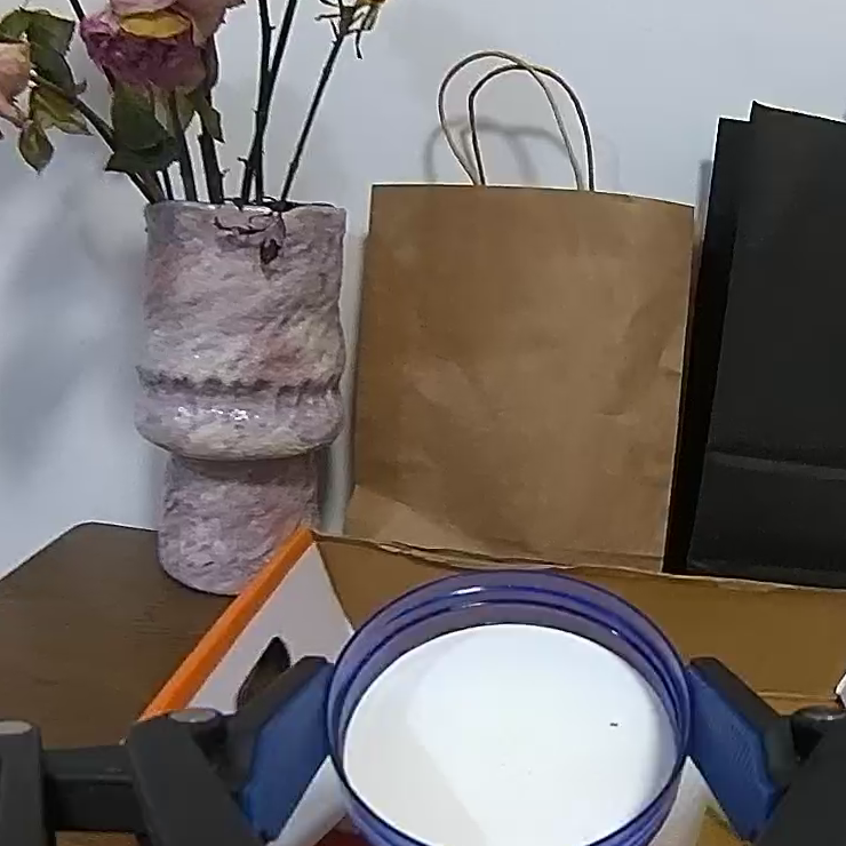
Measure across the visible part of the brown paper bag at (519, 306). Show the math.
Real size: about 20.5 cm
Endpoints: (362, 291), (685, 323)
Apparent size = sqrt((685 - 362)^2 + (323 - 291)^2) = 325 px
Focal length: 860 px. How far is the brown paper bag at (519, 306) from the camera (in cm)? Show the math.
Distance from the camera = focal length * real size / apparent size = 860 * 20.5 / 325 = 54.2 cm
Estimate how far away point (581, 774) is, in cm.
13.5
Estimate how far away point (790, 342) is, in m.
0.46
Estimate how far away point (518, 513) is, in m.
0.52
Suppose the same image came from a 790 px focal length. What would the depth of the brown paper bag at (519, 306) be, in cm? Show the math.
Distance from the camera = focal length * real size / apparent size = 790 * 20.5 / 325 = 49.8 cm
